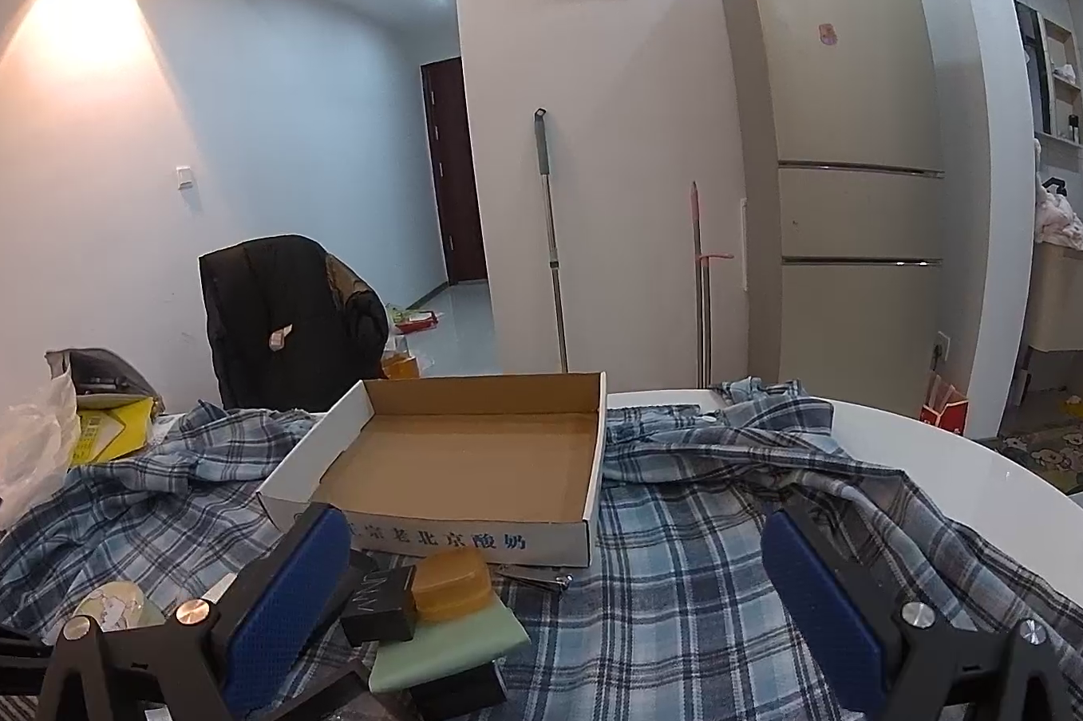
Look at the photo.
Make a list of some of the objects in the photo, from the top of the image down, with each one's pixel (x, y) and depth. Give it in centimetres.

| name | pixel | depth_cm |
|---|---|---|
| black jacket | [290, 325] | 140.1 |
| white cardboard box | [507, 467] | 38.0 |
| orange soap bar | [448, 585] | 22.4 |
| small black box | [381, 607] | 20.9 |
| green sponge pad | [436, 651] | 17.4 |

